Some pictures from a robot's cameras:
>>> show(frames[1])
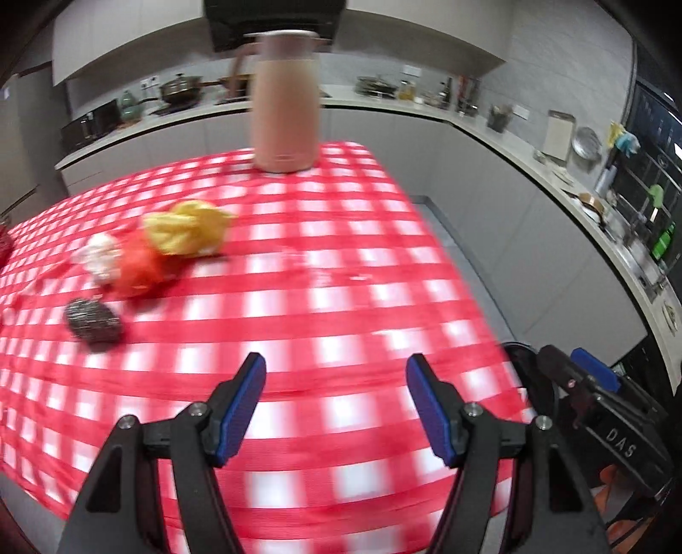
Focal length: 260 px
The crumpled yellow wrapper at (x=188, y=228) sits 0.238 m from the camera.
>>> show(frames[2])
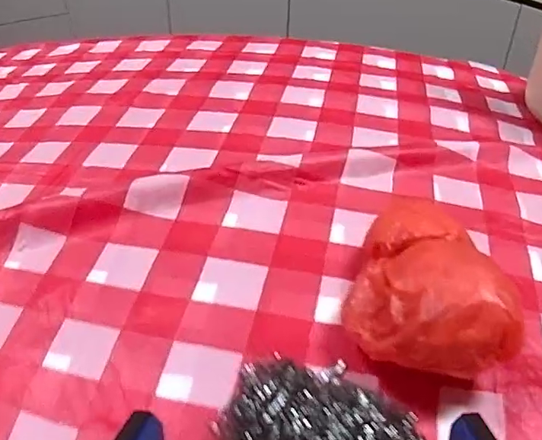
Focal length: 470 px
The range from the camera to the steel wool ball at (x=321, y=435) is 0.142 m.
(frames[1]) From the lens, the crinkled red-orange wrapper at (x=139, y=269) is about 0.201 m away.
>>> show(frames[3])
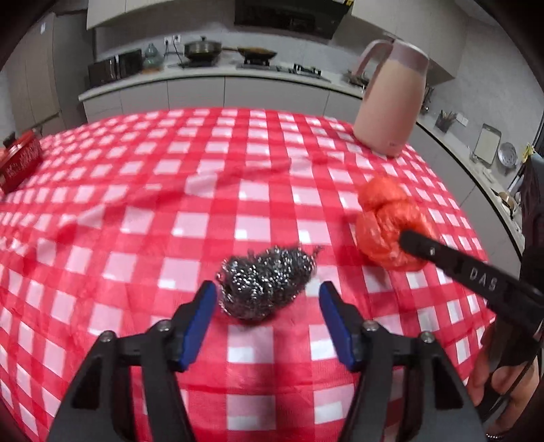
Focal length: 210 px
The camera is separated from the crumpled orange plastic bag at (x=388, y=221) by 0.159 m.
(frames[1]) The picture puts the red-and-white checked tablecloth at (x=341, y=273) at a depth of 0.276 m.
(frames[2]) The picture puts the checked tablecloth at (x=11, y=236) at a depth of 0.263 m.
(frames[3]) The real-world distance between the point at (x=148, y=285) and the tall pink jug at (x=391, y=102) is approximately 0.468 m.
